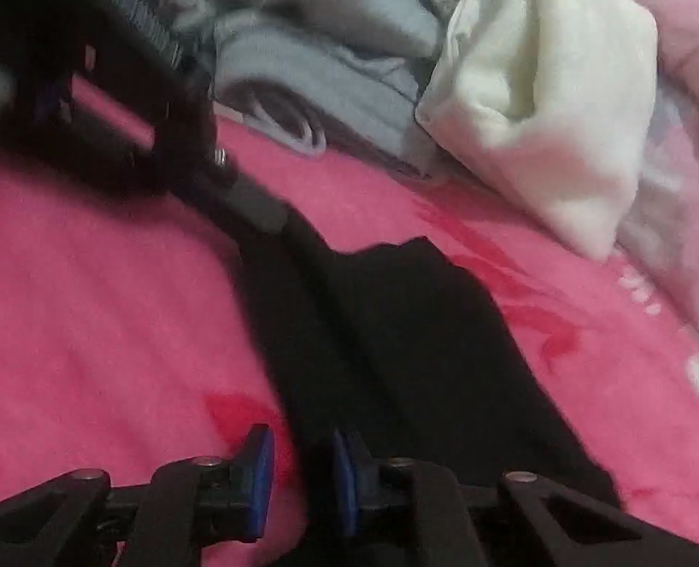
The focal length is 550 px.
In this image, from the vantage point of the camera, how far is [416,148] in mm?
367

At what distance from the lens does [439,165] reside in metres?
0.392

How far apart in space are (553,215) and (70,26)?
1.148 feet

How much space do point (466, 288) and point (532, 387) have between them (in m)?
0.054

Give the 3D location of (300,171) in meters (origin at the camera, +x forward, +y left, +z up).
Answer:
(0.304, 0.027, 0.064)

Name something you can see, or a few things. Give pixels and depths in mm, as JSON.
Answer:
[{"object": "garment", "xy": [409, 341], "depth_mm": 199}]

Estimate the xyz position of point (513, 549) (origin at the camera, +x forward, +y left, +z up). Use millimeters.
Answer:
(73, -25, -39)

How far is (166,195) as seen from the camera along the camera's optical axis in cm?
22.5

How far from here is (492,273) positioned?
1.085 ft

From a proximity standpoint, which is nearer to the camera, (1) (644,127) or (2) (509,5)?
(2) (509,5)

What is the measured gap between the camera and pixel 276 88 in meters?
0.311

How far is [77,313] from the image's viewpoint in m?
0.157

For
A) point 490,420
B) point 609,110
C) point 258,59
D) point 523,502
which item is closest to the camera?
point 523,502

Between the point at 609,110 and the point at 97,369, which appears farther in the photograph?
the point at 609,110

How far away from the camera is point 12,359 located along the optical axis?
133 millimetres

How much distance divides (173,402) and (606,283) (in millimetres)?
369

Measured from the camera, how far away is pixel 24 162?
0.194m

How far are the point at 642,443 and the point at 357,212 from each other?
0.684 feet
